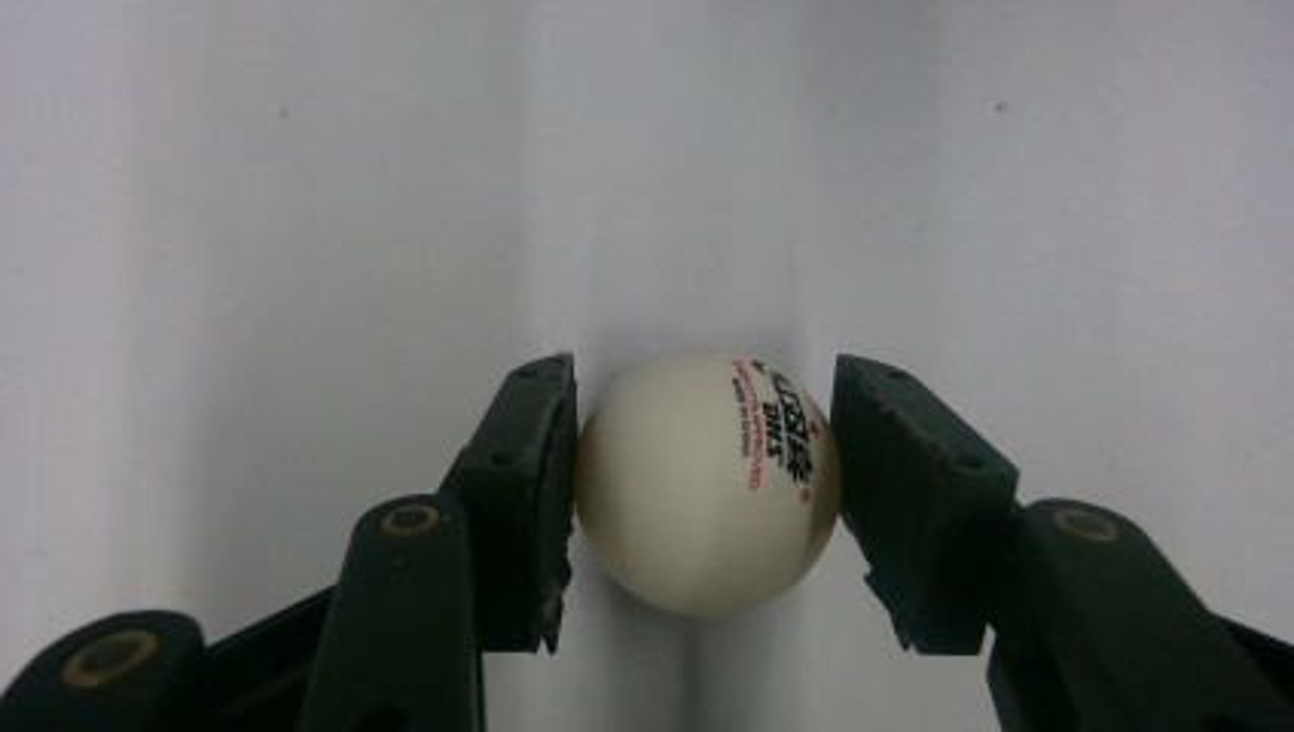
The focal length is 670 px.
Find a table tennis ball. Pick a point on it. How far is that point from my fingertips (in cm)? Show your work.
Where the fingertips would meet: at (703, 409), depth ~ 11.4 cm
Table tennis ball: at (706, 465), depth ~ 7.6 cm
Ahead = object depth - fingertip depth = 7.6 - 11.4 = -3.8 cm
Right of the fingertips ~ -0.3 cm
Down from the fingertips ~ 0.4 cm
Total distance = sqrt(ahead**2 + right**2 + down**2) = sqrt((-3.8)**2 + (-0.3)**2 + 0.4**2) = 3.8 cm
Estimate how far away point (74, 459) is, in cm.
12.7
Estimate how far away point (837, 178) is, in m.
0.127
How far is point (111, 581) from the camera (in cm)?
12.7
